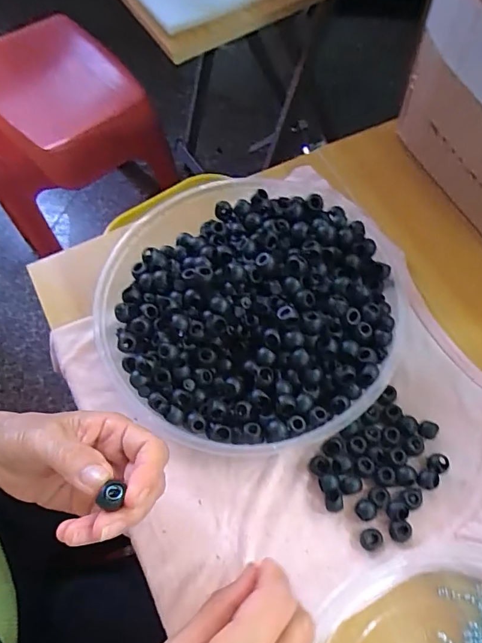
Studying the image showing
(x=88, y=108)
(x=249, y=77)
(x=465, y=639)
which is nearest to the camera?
(x=465, y=639)

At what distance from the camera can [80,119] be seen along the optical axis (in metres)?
0.966

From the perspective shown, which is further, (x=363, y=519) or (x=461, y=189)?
(x=461, y=189)

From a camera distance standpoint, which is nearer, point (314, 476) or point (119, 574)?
point (314, 476)

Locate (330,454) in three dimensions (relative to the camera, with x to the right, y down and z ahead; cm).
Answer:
(6.6, 10.1, 28.6)

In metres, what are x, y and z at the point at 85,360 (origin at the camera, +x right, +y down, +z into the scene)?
(-0.122, 0.040, 0.356)

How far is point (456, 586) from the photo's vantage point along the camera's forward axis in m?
0.230

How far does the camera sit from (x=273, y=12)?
0.571 m

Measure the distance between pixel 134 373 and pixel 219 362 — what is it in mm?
63

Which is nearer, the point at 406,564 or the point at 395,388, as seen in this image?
the point at 406,564

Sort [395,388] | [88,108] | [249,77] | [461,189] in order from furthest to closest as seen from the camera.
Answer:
[249,77], [88,108], [461,189], [395,388]

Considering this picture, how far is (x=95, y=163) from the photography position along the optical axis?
2.709ft

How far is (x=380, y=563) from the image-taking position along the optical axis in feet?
0.808

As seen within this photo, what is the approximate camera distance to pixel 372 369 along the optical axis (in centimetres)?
28.8

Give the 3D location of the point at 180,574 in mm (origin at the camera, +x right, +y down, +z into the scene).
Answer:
(-42, 177, 261)

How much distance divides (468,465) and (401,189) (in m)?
0.286

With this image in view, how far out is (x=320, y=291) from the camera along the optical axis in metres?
0.319

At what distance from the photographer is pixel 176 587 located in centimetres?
25.6

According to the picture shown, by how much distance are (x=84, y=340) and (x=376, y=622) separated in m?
0.312

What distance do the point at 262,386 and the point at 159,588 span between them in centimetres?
15.6

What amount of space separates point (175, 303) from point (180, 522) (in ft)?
0.538

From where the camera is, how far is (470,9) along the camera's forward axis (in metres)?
0.326

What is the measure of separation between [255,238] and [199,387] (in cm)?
12.4
